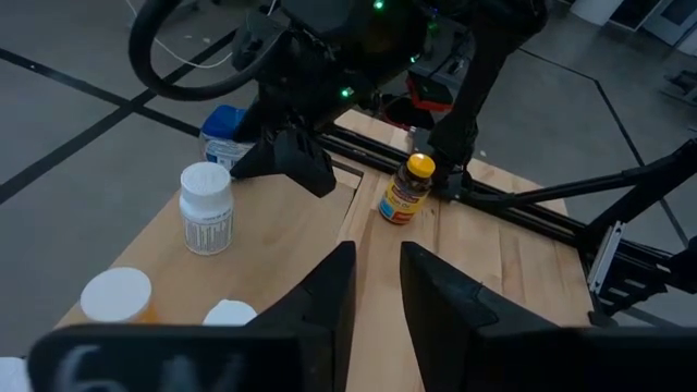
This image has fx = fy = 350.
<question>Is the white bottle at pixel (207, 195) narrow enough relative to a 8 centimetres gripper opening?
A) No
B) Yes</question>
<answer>B) Yes</answer>
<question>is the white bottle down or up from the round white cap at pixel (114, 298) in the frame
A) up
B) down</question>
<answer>A) up</answer>
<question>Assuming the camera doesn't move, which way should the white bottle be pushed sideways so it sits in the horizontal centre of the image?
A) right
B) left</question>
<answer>A) right</answer>
